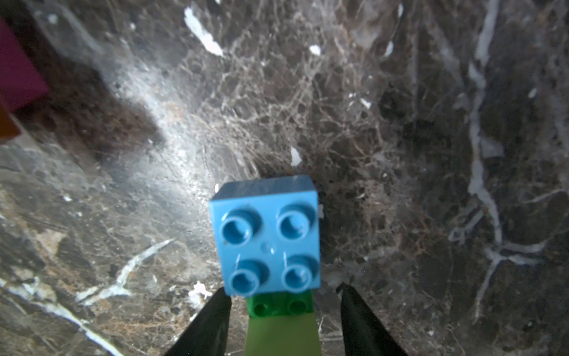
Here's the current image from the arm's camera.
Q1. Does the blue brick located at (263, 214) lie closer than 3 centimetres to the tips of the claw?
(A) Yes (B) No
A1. (B) No

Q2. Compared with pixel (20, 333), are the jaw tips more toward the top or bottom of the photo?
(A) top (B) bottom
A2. (A) top

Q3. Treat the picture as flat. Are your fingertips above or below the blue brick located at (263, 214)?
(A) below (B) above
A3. (A) below

